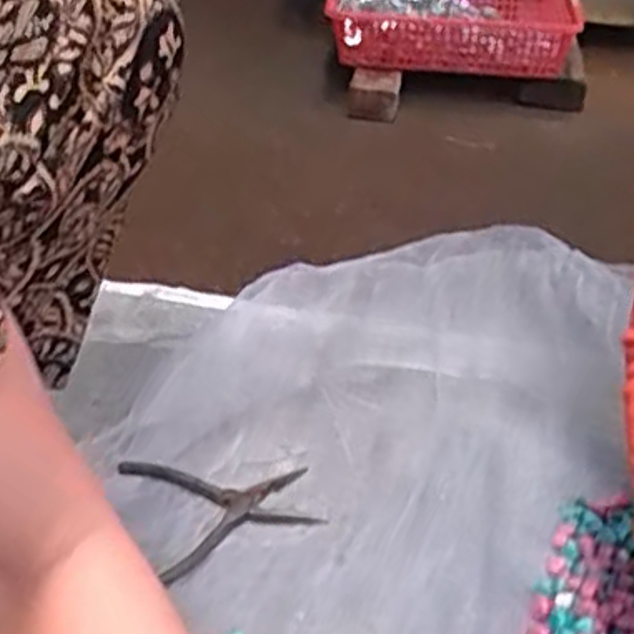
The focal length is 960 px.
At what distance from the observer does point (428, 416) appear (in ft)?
2.415

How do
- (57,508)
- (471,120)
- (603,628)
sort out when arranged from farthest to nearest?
(471,120) → (603,628) → (57,508)

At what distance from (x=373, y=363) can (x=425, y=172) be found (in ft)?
2.126

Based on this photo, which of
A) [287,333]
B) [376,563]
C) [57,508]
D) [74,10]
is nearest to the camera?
[57,508]

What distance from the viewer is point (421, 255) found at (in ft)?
2.609

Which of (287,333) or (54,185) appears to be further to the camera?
(287,333)

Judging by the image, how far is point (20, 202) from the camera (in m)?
0.388

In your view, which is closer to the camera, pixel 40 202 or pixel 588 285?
pixel 40 202

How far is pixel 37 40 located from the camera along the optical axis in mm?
368

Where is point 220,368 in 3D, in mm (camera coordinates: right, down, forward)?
(-77, 41, 770)

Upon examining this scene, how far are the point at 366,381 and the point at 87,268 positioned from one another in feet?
1.110

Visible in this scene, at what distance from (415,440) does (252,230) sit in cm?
63.7

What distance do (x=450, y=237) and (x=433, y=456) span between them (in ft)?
0.630

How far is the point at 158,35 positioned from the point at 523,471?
0.429 m

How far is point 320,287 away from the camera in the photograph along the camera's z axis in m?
0.766

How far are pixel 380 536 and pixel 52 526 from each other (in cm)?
37.2

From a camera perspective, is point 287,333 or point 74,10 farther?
point 287,333

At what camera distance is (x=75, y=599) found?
0.309 meters

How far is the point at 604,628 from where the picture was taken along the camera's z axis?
571 mm

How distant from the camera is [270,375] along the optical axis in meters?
0.747

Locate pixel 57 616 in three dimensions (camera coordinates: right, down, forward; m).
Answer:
(-0.082, 0.094, 0.307)

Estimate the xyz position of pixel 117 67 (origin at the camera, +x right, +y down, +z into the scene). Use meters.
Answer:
(-0.080, -0.100, 0.382)

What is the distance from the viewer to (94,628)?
1.013ft
